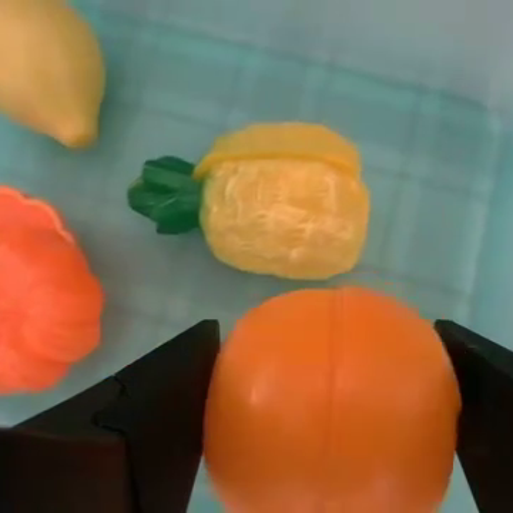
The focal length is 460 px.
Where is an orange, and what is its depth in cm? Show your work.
Pixel: (334, 401)
Edges: (208, 400), (459, 400)
Apparent size = 459 - 208 = 251 px
True size ≈ 4.5 cm
Depth = focal length * true size / apparent size = 460 * 4.5 / 251 = 8.2 cm
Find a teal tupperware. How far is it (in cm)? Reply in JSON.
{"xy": [476, 90], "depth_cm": 18.6}
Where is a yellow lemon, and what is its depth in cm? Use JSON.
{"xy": [30, 52], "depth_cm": 14.4}
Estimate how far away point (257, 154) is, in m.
0.134
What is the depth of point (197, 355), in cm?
8.6
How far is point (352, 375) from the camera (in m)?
0.079
